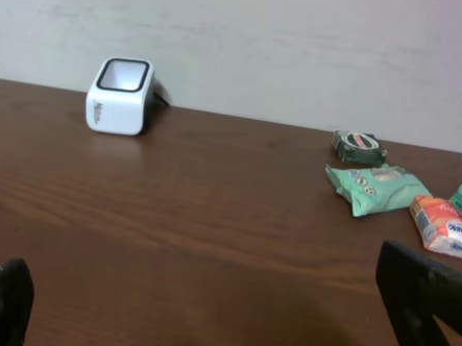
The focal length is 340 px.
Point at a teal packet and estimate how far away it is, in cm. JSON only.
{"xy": [380, 190], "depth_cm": 39.2}
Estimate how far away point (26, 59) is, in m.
0.663
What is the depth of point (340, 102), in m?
0.570
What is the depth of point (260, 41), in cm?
55.2
